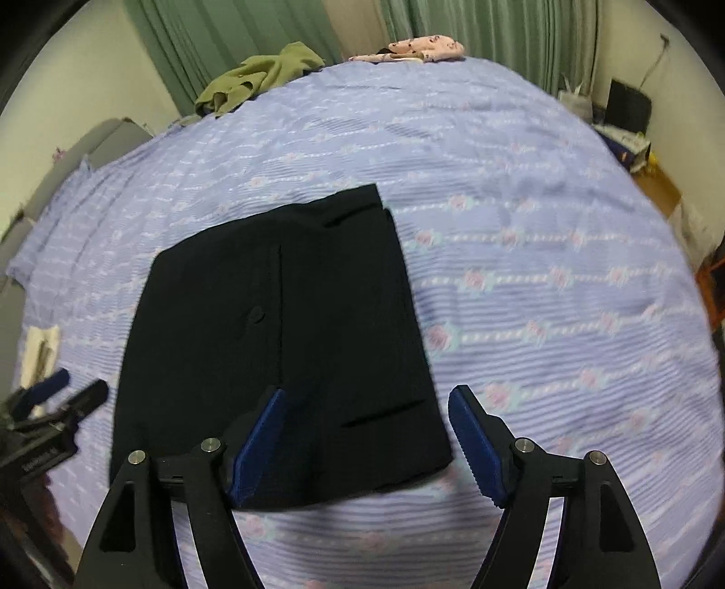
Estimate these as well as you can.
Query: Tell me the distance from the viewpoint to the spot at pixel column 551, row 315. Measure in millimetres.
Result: 197 millimetres.
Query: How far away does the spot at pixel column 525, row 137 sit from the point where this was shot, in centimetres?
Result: 33.8 centimetres.
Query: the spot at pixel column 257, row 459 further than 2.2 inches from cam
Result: Yes.
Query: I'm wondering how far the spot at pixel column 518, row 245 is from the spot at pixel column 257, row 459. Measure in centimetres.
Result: 26.4 centimetres.
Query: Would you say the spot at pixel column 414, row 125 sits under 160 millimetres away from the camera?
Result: No.
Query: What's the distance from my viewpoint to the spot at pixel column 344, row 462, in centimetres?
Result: 15.4 centimetres.
